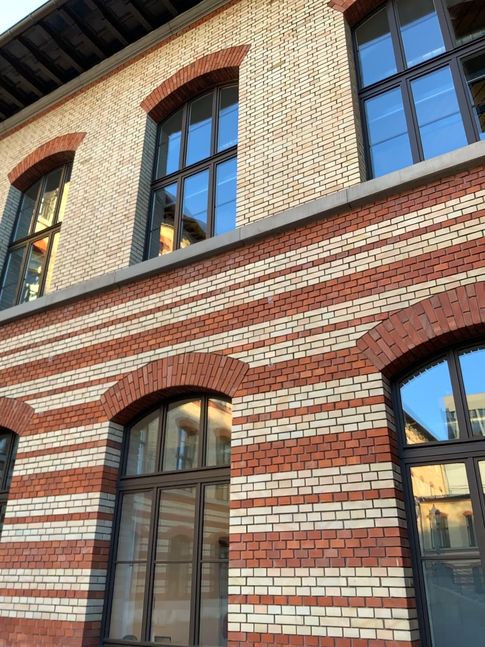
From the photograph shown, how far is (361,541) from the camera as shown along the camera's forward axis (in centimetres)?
428

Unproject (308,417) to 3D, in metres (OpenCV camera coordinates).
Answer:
(0.61, 0.91, 4.94)

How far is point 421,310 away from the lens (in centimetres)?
482

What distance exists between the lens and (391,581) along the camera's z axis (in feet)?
13.3

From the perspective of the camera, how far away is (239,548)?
192 inches

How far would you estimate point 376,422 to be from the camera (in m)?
4.62

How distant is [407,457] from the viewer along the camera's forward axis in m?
4.60

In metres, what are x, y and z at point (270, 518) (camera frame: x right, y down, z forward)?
(0.26, 1.78, 4.79)

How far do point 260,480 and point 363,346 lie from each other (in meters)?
1.55

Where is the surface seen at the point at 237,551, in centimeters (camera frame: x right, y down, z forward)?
(-4, 211, 489)

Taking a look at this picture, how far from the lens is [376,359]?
484cm

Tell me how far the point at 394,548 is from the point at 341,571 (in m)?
0.46

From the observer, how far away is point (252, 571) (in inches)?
185

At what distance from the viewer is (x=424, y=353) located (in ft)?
15.7
